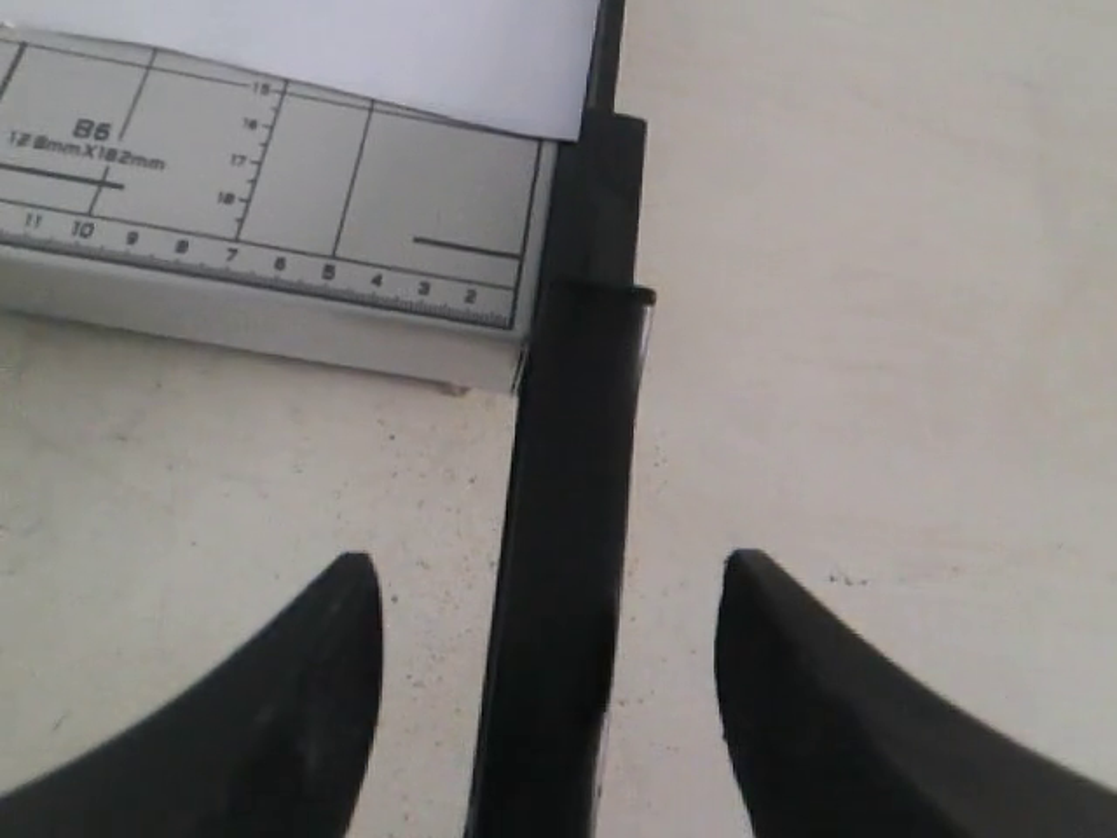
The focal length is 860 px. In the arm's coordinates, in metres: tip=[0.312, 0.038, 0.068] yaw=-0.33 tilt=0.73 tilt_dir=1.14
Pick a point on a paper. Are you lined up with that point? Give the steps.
Paper: at (486, 61)
Spot straight below the gripper: (545, 616)
Gap right in the picture ≈ -0.013 m
Gap up in the picture ≈ 0.135 m
Picture right, in the arm's axes = (cos(yaw), sin(yaw)) = (cos(-0.33), sin(-0.33)) = (0.946, -0.324)
Picture up, in the arm's axes = (-sin(yaw), cos(yaw)) = (0.324, 0.946)
Move = gap right × picture right + gap up × picture up = -0.013 × (0.946, -0.324) + 0.135 × (0.324, 0.946) = (0.031, 0.132) m
New position = tip + move = (0.312, 0.038) + (0.031, 0.132) = (0.343, 0.170) m
Distance to move = √(0.031² + 0.132²) = 0.136 m
Lined up (within 0.02 m)? 0.136 ≥ 0.02, so no
